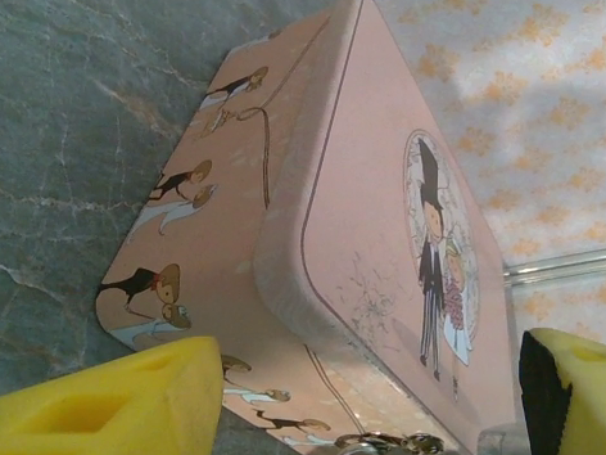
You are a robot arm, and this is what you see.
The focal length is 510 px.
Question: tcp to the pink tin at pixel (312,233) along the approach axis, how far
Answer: ~53 millimetres

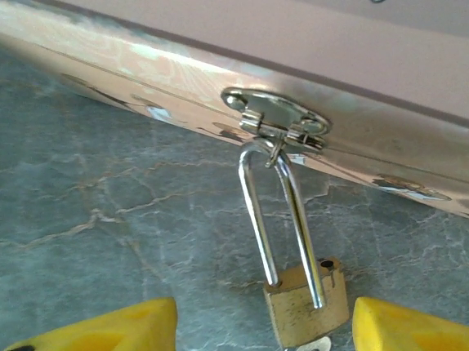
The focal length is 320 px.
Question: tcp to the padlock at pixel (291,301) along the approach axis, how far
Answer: ~16 millimetres

